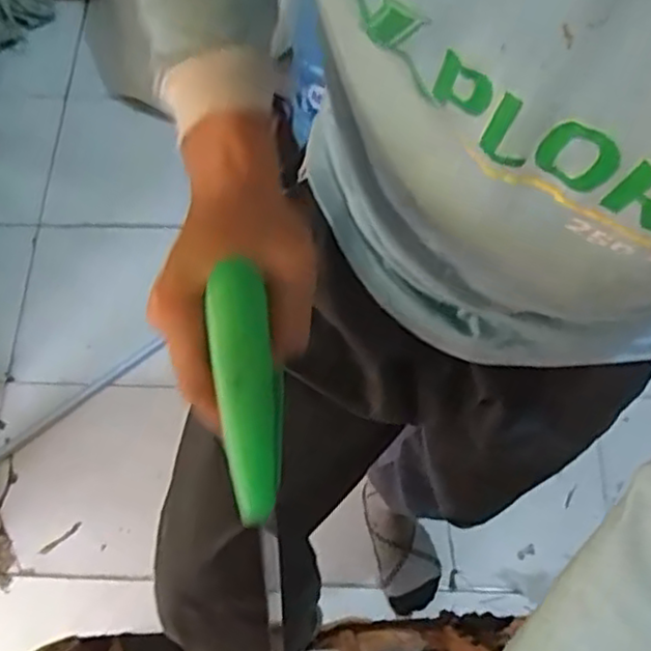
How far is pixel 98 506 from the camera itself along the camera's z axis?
123.2 cm

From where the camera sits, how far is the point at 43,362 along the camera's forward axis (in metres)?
1.378

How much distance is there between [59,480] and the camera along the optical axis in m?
1.249

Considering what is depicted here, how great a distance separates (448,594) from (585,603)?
37.43 inches

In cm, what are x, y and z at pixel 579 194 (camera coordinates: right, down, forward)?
(9.3, -4.4, 28.3)

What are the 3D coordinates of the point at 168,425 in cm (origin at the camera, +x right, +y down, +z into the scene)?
(-30.5, 20.5, 132.9)

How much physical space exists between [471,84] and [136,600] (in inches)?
43.43

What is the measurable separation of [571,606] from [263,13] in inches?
13.37

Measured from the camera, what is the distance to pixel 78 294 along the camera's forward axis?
1474 millimetres

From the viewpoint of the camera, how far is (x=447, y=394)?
57.2 cm

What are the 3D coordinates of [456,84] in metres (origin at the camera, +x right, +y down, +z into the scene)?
(0.047, -0.083, 0.284)

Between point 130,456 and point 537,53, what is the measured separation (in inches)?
46.59

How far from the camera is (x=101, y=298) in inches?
58.22

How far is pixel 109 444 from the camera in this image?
1.299 meters

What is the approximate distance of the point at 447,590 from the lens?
46.86 inches

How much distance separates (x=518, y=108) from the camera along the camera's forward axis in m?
0.266
